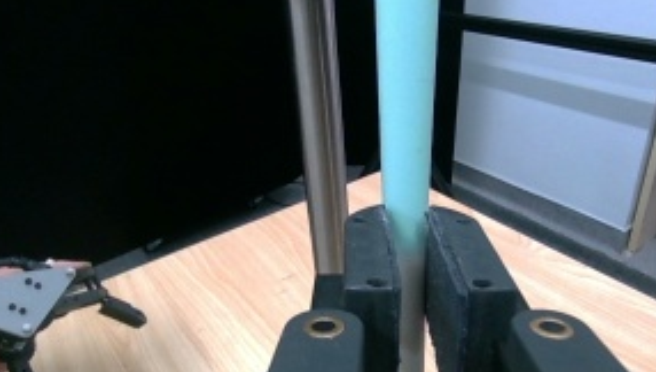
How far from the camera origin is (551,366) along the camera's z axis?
0.191ft

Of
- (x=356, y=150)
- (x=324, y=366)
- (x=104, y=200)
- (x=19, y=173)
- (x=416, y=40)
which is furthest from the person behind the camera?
(x=356, y=150)

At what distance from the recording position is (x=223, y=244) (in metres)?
0.685

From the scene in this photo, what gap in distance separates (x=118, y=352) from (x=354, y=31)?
1337mm

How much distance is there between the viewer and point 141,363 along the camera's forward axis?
0.505 m

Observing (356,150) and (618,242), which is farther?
(356,150)

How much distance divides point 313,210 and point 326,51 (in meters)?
0.070

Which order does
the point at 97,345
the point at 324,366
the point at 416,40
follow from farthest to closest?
the point at 97,345, the point at 416,40, the point at 324,366

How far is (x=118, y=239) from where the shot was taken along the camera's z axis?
105.8 centimetres

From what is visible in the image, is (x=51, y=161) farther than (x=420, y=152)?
Yes

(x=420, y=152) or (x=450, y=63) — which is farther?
(x=450, y=63)

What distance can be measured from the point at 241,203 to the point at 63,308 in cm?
79.2

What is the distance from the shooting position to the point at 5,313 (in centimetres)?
36.5

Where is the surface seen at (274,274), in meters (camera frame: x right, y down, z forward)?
(-0.065, 0.109, 0.615)

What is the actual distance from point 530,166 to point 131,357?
4.961ft

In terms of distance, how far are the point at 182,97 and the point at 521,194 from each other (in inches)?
49.08

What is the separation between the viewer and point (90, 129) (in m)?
0.954

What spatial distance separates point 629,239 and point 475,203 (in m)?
0.543

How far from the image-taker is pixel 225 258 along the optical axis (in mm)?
655

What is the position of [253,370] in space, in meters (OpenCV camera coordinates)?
(-0.072, 0.179, 0.480)

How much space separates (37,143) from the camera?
0.909 m

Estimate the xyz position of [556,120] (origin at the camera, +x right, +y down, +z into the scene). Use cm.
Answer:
(73.0, -20.9, 155.5)

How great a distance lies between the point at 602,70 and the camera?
137.5cm
